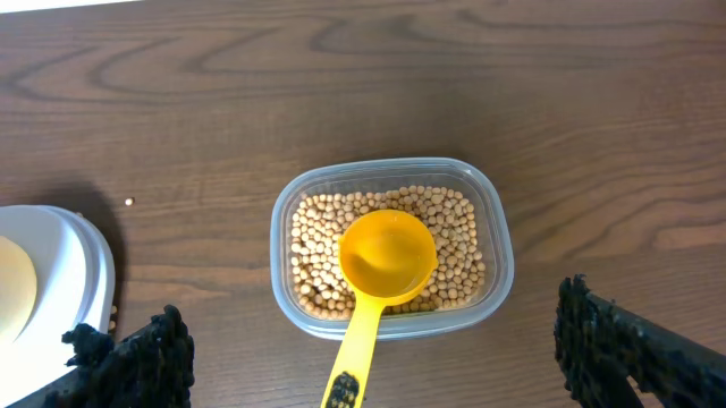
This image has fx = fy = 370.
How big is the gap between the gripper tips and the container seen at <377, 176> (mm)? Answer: about 185 mm
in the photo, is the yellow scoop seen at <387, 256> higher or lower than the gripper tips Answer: higher
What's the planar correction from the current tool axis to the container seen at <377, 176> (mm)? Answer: right by 12 mm and down by 24 mm
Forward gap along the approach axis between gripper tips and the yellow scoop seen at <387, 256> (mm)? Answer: about 144 mm
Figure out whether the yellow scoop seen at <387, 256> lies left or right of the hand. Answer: right
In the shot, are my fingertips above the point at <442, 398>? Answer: yes
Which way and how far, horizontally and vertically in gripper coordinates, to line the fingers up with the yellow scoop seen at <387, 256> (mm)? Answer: right by 18 mm and down by 69 mm
